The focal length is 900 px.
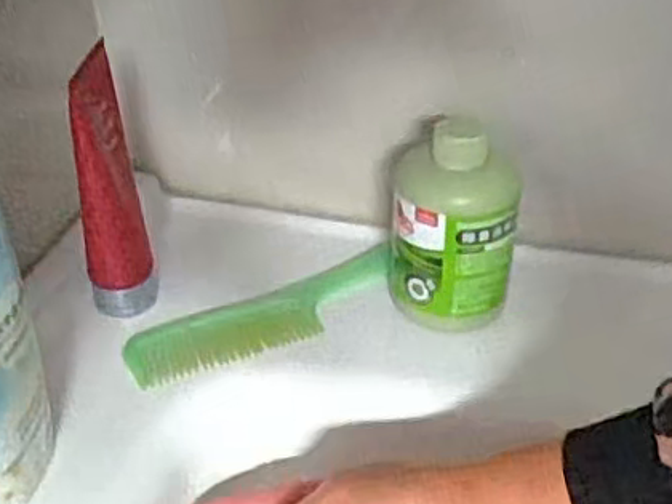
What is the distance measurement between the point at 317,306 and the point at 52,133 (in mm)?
189

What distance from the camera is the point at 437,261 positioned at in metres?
0.49

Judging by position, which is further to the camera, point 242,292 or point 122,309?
point 242,292

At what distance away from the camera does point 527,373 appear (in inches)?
20.19

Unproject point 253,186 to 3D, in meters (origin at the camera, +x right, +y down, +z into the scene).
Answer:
(-0.058, -0.046, 0.633)

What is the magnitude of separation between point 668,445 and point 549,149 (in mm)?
295

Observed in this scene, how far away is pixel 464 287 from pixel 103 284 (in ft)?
0.69

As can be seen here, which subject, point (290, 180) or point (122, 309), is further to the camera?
point (290, 180)

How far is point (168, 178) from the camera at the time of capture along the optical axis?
0.63m

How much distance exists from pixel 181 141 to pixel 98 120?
127 mm

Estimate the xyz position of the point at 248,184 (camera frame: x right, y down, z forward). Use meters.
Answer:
(-0.062, -0.047, 0.631)

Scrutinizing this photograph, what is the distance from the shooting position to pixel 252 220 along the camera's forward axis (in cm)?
62.8

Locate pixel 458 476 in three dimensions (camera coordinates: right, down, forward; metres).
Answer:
(0.054, 0.099, 0.394)

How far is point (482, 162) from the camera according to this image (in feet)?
1.56

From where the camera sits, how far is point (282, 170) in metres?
0.63

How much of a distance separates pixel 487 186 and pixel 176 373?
197 mm

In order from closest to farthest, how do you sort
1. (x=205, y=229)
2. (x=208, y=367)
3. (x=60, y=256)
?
(x=208, y=367) → (x=60, y=256) → (x=205, y=229)

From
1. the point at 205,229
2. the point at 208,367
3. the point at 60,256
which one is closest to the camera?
the point at 208,367

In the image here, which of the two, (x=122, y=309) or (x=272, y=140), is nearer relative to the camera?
(x=122, y=309)

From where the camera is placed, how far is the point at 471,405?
1.602 feet

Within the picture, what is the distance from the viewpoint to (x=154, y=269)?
1.728 feet

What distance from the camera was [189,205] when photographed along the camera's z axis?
0.64 m

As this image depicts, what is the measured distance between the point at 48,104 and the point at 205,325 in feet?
0.53
